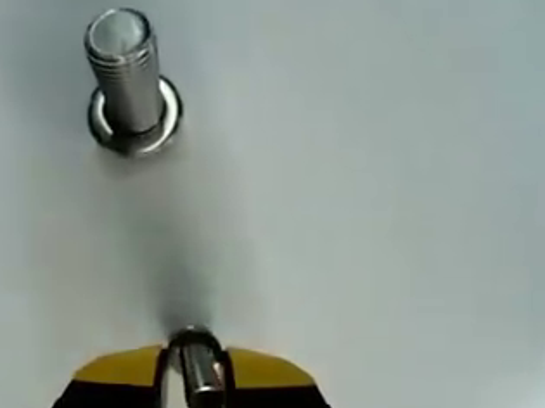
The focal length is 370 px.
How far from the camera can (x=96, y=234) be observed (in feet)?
0.422

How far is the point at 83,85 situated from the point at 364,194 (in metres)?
0.131

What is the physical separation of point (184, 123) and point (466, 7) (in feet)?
0.727

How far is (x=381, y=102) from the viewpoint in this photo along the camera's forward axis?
0.171 metres

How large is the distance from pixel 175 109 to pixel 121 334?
0.292 feet

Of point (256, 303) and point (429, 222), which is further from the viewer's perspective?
point (429, 222)

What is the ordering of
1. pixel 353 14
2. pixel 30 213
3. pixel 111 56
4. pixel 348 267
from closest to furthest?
pixel 111 56 < pixel 30 213 < pixel 348 267 < pixel 353 14

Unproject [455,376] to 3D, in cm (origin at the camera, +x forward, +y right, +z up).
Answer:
(16.1, 10.2, -8.7)

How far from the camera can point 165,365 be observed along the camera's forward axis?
90 mm

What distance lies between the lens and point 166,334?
0.130m

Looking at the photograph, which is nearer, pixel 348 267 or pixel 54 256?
pixel 54 256

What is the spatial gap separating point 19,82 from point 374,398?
0.217 m

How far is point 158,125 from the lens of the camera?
0.126 metres

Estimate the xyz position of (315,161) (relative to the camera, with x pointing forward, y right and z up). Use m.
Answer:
(0.156, 0.019, 0.018)

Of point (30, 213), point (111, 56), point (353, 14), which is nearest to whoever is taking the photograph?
point (111, 56)

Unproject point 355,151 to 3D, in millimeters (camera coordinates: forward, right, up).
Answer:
(162, 38, 23)

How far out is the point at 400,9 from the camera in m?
0.190

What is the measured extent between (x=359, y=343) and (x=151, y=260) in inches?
3.72

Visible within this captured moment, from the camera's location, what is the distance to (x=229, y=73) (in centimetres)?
15.4

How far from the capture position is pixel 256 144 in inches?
5.94

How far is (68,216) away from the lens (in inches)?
4.99
